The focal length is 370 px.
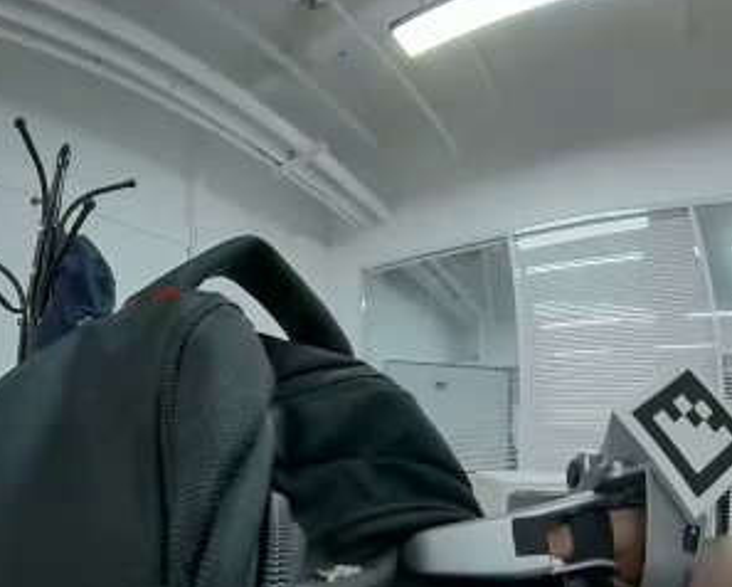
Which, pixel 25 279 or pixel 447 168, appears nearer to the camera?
pixel 25 279

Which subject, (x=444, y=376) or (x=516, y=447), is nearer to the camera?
(x=516, y=447)

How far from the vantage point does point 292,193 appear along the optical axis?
9.527 feet

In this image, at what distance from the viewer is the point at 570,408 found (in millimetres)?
2162

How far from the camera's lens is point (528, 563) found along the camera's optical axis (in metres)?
0.15

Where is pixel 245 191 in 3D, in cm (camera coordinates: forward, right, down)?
(245.4, -75.9, -70.9)

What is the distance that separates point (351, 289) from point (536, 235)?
1328mm

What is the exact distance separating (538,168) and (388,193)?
1069mm

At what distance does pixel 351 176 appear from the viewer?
248.9cm

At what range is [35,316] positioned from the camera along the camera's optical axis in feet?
1.56

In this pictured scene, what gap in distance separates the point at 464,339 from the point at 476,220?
31.12 inches

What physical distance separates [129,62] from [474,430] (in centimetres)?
288.2

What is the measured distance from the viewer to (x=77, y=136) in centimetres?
148.6

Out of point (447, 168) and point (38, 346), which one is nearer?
point (38, 346)

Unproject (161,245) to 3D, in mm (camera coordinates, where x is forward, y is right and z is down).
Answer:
(1777, -1027, -300)

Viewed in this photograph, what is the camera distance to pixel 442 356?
108.31 inches

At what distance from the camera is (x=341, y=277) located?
3054 mm

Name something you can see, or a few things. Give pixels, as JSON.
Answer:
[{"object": "top handle", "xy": [282, 279]}]
